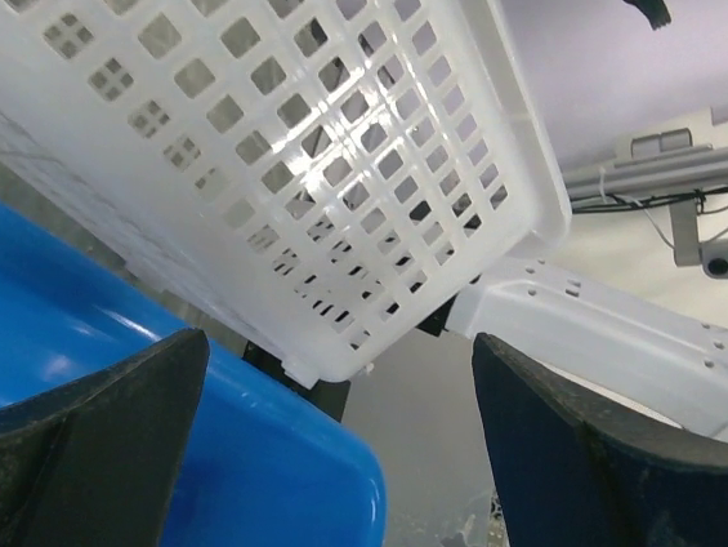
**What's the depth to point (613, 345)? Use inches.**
Maybe 12 inches.

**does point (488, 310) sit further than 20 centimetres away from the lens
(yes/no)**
yes

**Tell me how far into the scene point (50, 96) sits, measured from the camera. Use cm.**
Point (50, 96) sits about 11 centimetres away.

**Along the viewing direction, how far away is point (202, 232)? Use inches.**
5 inches, roughly.

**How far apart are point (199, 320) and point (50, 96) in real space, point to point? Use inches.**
Somewhere around 9 inches.

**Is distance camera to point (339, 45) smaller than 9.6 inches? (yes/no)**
yes

